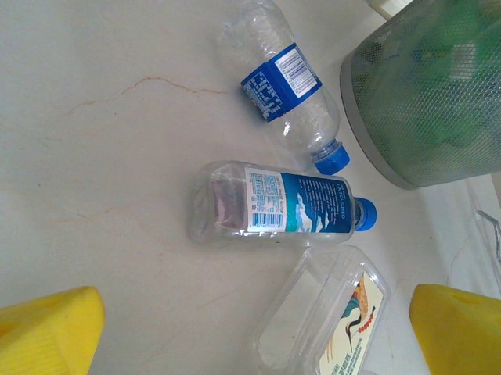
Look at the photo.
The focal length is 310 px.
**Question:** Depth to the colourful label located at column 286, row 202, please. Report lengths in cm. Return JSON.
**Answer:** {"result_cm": 19.9}

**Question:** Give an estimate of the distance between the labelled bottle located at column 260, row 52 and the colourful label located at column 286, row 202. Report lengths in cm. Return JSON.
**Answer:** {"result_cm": 12.2}

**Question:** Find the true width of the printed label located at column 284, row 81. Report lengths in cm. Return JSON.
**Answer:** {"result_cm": 5.2}

